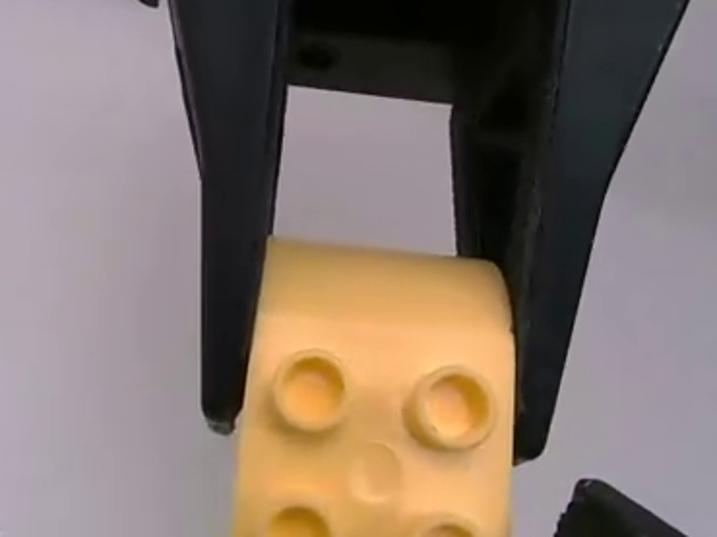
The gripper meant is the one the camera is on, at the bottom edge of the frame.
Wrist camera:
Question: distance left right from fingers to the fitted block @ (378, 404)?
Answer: 1.2 centimetres to the right.

